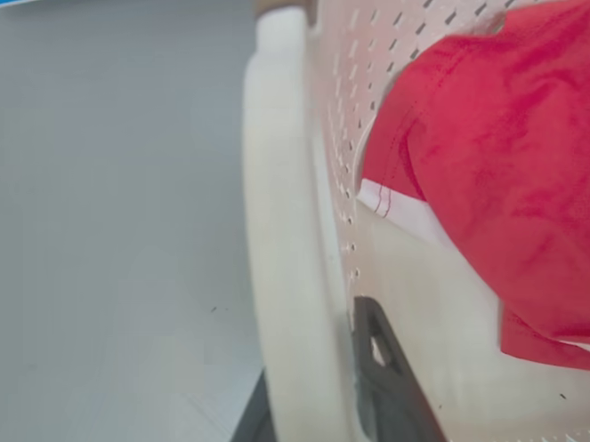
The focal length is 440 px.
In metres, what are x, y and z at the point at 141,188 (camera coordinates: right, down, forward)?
(-0.077, -0.016, 0.234)

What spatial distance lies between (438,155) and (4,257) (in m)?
0.218

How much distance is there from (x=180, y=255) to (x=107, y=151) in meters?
0.064

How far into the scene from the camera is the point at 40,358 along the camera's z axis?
23.2 cm

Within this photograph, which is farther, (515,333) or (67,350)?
(67,350)

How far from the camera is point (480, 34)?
0.181 m

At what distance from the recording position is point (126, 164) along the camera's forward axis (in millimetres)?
235

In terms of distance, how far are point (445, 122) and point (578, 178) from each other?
58 mm

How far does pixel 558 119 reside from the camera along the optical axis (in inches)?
6.76

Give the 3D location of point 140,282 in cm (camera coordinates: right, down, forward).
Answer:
(-7.9, 3.2, 23.1)

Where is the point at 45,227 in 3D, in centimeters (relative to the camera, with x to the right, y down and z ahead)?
(-12.6, 0.4, 23.6)

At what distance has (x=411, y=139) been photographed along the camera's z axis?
0.181m

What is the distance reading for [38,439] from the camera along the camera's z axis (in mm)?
228

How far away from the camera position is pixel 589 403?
6.86 inches

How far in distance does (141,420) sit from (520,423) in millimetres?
188

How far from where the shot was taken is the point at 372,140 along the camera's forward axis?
0.601ft

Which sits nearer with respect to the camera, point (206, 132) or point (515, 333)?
point (515, 333)

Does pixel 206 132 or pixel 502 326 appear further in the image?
pixel 206 132

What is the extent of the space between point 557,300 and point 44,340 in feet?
0.809

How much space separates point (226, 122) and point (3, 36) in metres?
0.119

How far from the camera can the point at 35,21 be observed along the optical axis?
24.1 cm
